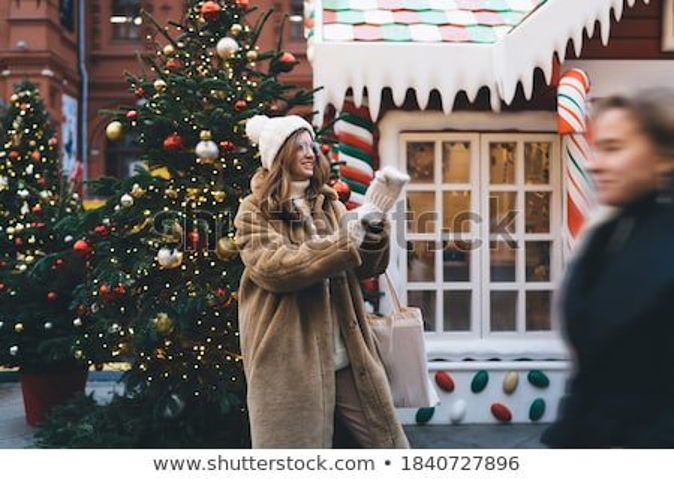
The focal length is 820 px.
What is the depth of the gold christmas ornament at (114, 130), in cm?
461.7
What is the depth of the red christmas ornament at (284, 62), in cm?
486.3
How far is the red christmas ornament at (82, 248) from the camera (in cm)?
471.9
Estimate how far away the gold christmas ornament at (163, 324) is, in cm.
440.2
